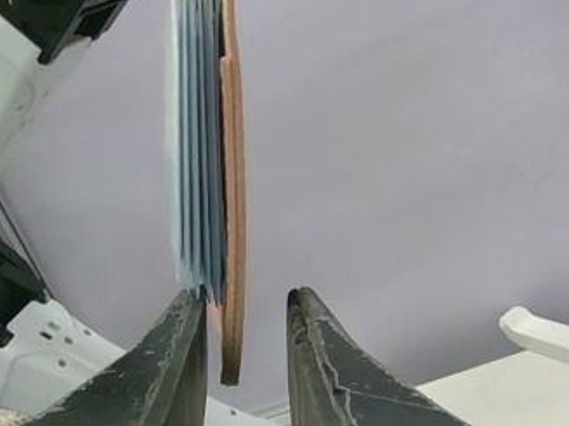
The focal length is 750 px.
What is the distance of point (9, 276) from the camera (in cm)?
48.0

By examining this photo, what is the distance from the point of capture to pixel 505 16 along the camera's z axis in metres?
0.675

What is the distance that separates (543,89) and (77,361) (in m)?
0.481

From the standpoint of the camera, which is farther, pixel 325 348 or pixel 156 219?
pixel 156 219

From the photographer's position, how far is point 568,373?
0.683 meters

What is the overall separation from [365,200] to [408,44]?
155mm

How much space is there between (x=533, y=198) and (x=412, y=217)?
0.116 m

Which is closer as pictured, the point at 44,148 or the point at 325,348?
the point at 325,348

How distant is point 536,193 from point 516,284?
9.8cm

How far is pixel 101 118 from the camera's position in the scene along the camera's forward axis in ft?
2.385

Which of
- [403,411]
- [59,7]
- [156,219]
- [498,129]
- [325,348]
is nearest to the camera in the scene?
[403,411]

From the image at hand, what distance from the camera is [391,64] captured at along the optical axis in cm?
69.5

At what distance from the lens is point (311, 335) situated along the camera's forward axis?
0.116 metres

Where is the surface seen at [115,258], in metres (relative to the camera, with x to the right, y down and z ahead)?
(-0.177, 0.048, 0.777)

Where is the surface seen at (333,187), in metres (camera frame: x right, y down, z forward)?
(0.048, -0.024, 0.739)

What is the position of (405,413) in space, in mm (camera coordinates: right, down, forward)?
(14, 23, 85)

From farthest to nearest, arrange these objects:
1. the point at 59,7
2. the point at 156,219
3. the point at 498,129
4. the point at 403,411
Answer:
the point at 156,219
the point at 498,129
the point at 59,7
the point at 403,411

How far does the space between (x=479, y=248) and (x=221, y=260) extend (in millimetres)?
643

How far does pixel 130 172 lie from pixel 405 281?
298 mm

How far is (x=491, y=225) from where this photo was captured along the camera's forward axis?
744 millimetres

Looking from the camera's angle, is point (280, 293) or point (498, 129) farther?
point (280, 293)

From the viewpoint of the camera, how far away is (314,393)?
94 mm

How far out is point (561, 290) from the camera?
76.3 cm
